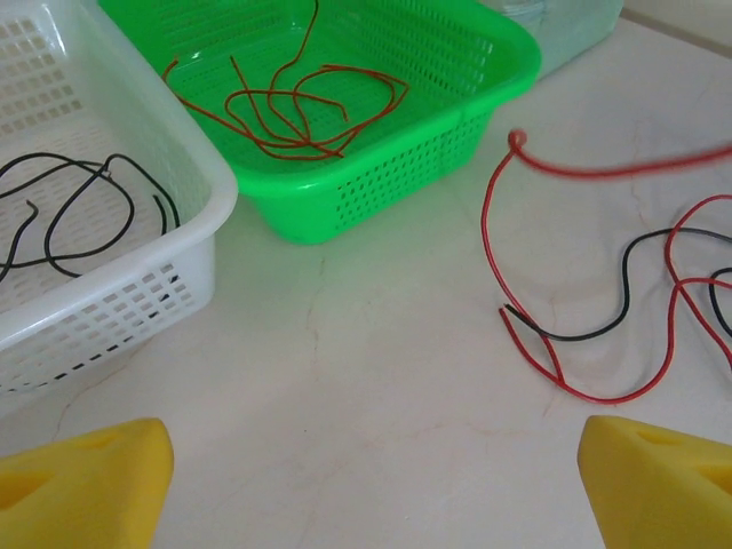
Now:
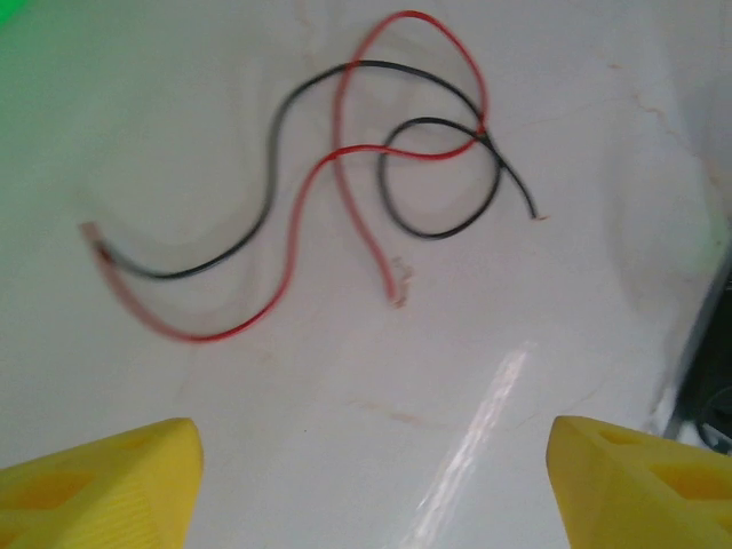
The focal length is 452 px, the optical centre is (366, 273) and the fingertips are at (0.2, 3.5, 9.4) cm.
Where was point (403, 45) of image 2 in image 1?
[714, 221]
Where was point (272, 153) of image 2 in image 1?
[624, 273]
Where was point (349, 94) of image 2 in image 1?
[675, 246]
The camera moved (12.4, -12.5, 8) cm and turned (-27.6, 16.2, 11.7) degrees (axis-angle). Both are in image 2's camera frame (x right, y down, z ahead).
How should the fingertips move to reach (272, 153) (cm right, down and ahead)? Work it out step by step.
Match in image 1: (624, 273)
Lens distortion: small
With the camera's turn undone = (624, 273) rotated by (27.6, -16.2, -11.7) degrees = (470, 7)
Parallax in x = 470 - 272 = 198 px
Pixels from centre = 470 - 366 = 104 px
Depth = (focal length * move right - pixels from centre * move ahead) / parallax = (452 * 12.4 - 104 * 8) / 198 = (5604.8 - 832) / 198 = 4772.8 / 198 = 24.1 cm
Right of the camera = (x - centre x) * depth / focal length = (272 - 366) * 24.1 / 452 = -5.0 cm
Down from the camera = (y - centre y) * depth / focal length = (153 - 273) * 24.1 / 452 = -6.4 cm
Offset = (right, down, depth) - fingertips = (-5.0, -6.4, 24.1) - (0.2, 3.5, 9.4) = (-5.2, -9.9, 14.7) cm
If I closed now, would that point be between the fingertips? no
